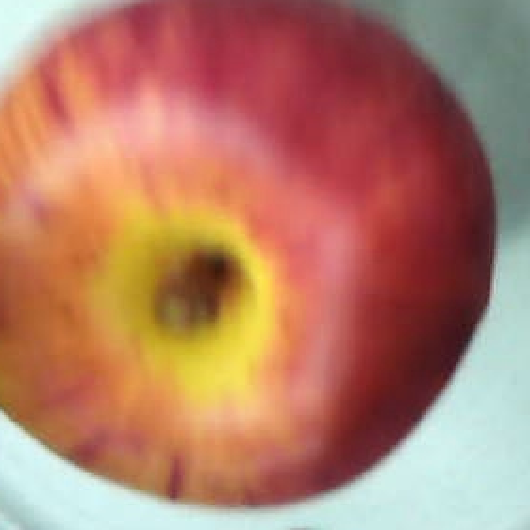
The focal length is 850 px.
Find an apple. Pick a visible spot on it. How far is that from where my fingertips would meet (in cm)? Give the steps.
Where the fingertips would meet: at (289, 319), depth ≈ 13.4 cm
Apple: at (214, 219), depth ≈ 9.2 cm
Forward = object depth − fingertip depth = 9.2 − 13.4 = -4.2 cm
Right of the fingertips ≈ -0.8 cm
Down from the fingertips ≈ -1.9 cm
Distance = √(forward² + right² + down²) = √((-4.2)² + (-0.8)² + (-1.9)²) = 4.7 cm
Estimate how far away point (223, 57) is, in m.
0.089
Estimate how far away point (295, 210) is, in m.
0.090
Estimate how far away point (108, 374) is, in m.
0.096
